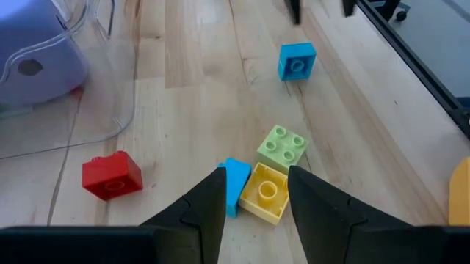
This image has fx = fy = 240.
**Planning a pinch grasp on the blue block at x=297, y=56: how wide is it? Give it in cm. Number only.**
3.5

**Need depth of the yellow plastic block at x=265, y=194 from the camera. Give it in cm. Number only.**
17.0

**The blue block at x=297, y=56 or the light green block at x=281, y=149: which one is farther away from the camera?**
blue block

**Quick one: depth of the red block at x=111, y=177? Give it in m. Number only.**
0.167

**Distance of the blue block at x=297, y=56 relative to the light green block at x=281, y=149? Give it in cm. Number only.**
10.3

